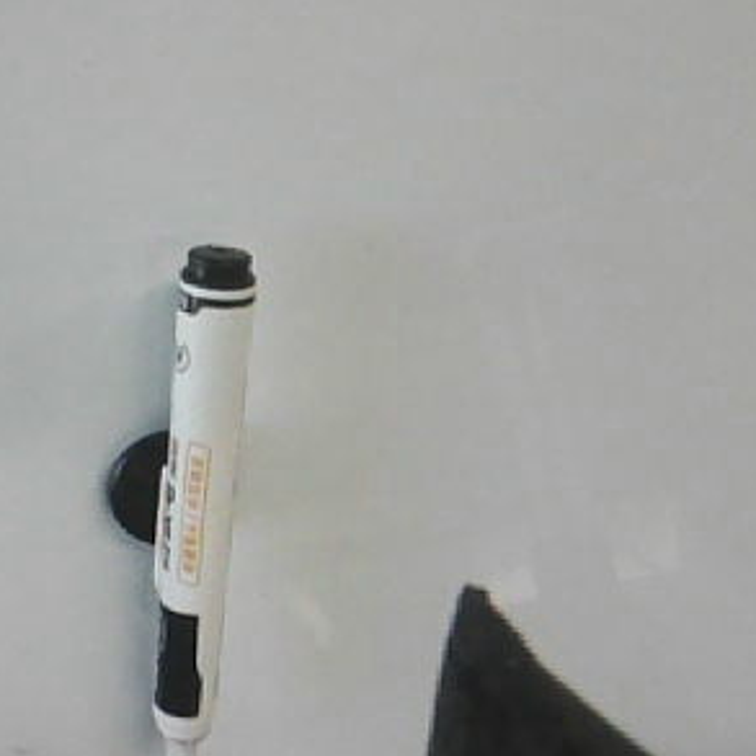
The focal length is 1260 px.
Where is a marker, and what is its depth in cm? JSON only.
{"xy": [218, 282], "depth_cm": 24.5}
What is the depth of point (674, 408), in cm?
29.9
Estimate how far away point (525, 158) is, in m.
0.267
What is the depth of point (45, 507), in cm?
28.9
